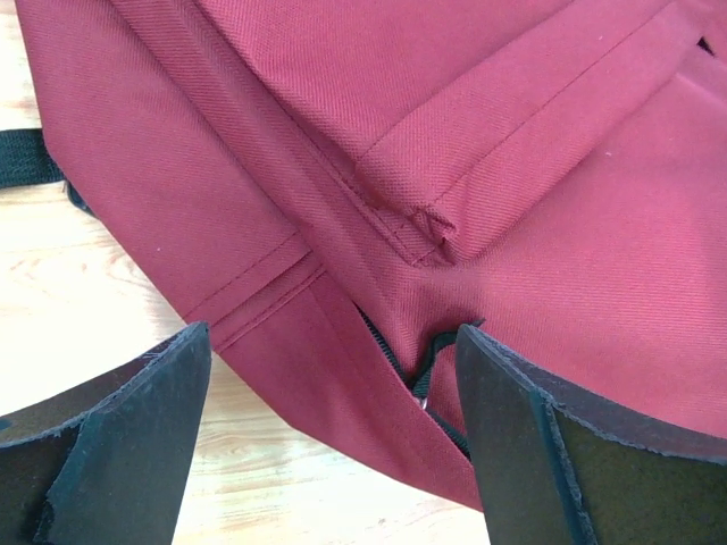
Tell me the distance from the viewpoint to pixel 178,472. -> 115 millimetres
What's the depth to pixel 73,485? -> 67 millimetres
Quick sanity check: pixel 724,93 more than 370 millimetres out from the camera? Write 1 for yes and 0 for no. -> 0
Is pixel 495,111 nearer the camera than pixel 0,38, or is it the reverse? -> Pixel 495,111
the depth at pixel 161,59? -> 186 millimetres
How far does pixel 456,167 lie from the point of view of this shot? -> 164 millimetres
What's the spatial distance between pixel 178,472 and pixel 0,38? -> 237 millimetres
